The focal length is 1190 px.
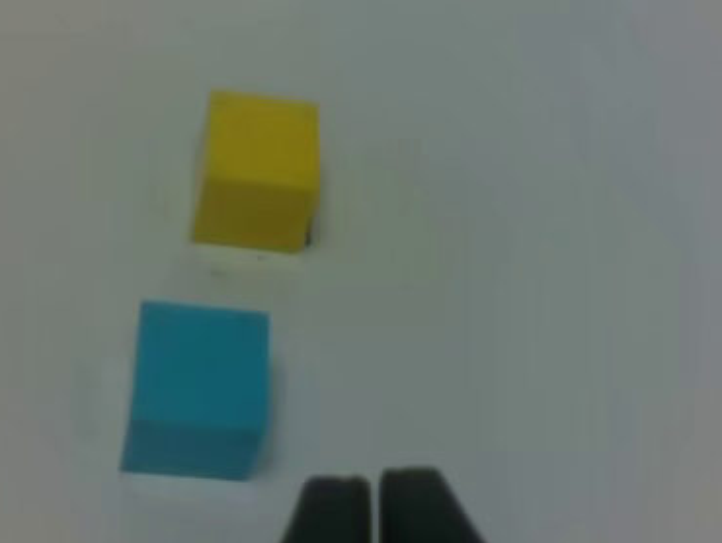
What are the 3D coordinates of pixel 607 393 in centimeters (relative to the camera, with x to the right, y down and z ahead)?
(9.0, 4.4, 43.9)

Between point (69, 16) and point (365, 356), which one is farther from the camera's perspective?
point (69, 16)

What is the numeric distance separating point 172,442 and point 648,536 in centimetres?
16.6

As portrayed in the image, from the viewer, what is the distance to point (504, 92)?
517mm

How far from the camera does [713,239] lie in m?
0.50

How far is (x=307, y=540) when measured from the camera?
0.332 feet

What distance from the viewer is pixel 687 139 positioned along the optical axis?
52.9cm

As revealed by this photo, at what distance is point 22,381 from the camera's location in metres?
0.38

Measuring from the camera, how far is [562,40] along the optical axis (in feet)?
1.79

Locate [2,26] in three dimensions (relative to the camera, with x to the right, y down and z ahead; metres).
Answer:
(-0.142, -0.097, 0.466)

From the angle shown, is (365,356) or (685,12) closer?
(365,356)

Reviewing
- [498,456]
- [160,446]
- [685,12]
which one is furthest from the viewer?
[685,12]

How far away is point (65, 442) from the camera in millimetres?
375

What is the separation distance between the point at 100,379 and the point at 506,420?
5.55 inches

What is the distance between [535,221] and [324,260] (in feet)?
0.30

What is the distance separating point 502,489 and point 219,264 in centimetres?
12.6

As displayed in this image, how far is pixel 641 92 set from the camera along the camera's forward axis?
0.54m

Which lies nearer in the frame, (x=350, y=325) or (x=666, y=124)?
(x=350, y=325)

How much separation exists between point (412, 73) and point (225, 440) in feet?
0.70

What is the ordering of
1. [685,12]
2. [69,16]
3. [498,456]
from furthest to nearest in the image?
[685,12], [69,16], [498,456]

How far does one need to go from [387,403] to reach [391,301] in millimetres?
43

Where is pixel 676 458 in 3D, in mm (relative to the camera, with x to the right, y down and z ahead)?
(112, 66, 430)

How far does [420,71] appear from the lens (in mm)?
512
